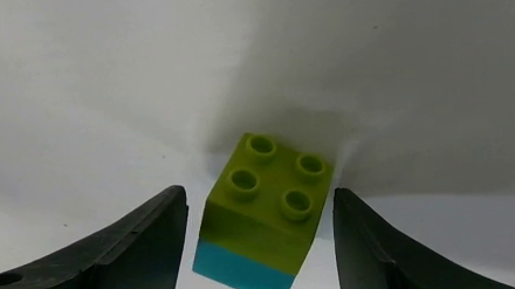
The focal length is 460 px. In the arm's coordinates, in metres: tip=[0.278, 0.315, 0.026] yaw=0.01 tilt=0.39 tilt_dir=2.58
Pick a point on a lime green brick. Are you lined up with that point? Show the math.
Lime green brick: at (266, 190)
Where the gripper would land: (257, 198)
Offset right in the image: about 0.006 m
Offset up in the image: about 0.014 m
Image right, in the arm's axes = (cos(yaw), sin(yaw)) = (cos(0.01), sin(0.01)) = (1.000, 0.010)
Image up, in the arm's axes = (-sin(yaw), cos(yaw)) = (-0.010, 1.000)
Move = offset right * image right + offset up * image up = 0.006 * (1.000, 0.010) + 0.014 * (-0.010, 1.000) = (0.006, 0.014) m
New position = tip + move = (0.278, 0.315) + (0.006, 0.014) = (0.284, 0.329) m
Length of the move = sqrt(0.006^2 + 0.014^2) = 0.015 m
Lined up (within 0.02 m)? 0.015 < 0.02, so yes
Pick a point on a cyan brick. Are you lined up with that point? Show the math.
Cyan brick: at (240, 270)
Where the gripper would land: (257, 198)
Offset right in the image: about 0.002 m
Offset up in the image: about -0.011 m
Image right, in the arm's axes = (cos(yaw), sin(yaw)) = (cos(0.01), sin(0.01)) = (1.000, 0.010)
Image up, in the arm's axes = (-sin(yaw), cos(yaw)) = (-0.010, 1.000)
Move = offset right * image right + offset up * image up = 0.002 * (1.000, 0.010) + (-0.011) * (-0.010, 1.000) = (0.002, -0.011) m
New position = tip + move = (0.278, 0.315) + (0.002, -0.011) = (0.280, 0.304) m
Length of the move = sqrt(0.002^2 + (-0.011)^2) = 0.011 m
Lined up (within 0.02 m)? 0.011 < 0.02, so yes
